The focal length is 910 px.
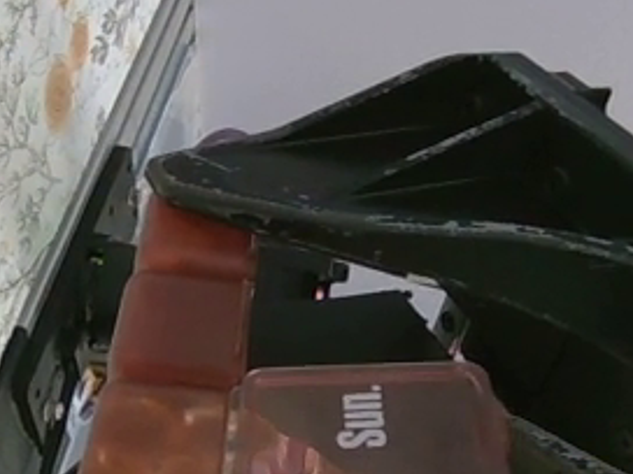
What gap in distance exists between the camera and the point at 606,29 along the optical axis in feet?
2.427

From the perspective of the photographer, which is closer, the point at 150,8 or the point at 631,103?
the point at 150,8

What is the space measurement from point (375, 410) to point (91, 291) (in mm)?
396

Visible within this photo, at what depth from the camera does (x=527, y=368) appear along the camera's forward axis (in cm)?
21.1

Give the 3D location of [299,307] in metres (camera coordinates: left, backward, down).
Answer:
(0.005, -0.224, 0.018)

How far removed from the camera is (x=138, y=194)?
62.8cm

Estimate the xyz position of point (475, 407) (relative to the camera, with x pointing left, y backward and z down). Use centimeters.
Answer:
(-2.4, -13.7, 2.6)

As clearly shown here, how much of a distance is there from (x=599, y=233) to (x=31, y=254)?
345 mm

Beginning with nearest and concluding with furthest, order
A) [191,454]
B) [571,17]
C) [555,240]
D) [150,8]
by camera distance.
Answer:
[191,454], [555,240], [150,8], [571,17]

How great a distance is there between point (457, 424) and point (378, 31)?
656 millimetres

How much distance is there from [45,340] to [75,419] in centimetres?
8.0

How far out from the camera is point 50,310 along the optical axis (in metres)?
0.480

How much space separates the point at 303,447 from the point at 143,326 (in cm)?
3.7

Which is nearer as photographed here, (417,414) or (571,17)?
(417,414)

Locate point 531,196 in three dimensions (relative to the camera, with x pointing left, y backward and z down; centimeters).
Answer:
(-4.3, -19.0, -0.8)

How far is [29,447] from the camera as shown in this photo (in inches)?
18.71

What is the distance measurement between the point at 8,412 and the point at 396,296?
11.08 inches

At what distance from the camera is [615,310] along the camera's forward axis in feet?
0.522

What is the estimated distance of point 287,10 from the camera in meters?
0.755

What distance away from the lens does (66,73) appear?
1.587ft

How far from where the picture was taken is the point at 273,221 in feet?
0.566

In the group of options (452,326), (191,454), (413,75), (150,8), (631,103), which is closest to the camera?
(191,454)

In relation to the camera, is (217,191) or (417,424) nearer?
(417,424)
